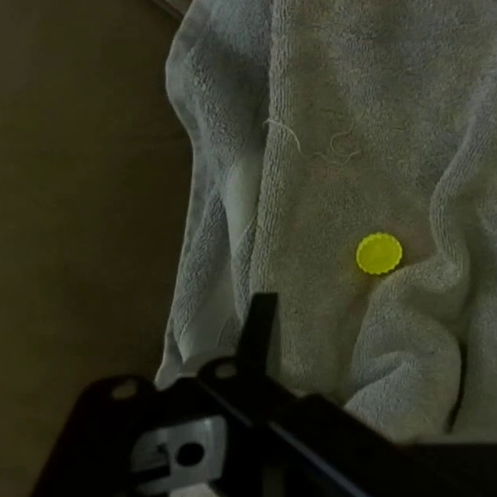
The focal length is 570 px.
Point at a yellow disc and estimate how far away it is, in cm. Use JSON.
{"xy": [378, 250], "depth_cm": 38.7}
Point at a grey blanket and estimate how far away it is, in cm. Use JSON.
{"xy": [392, 85], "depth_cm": 35.0}
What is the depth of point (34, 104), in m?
0.395
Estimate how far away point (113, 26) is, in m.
0.384
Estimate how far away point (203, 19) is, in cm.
36.2
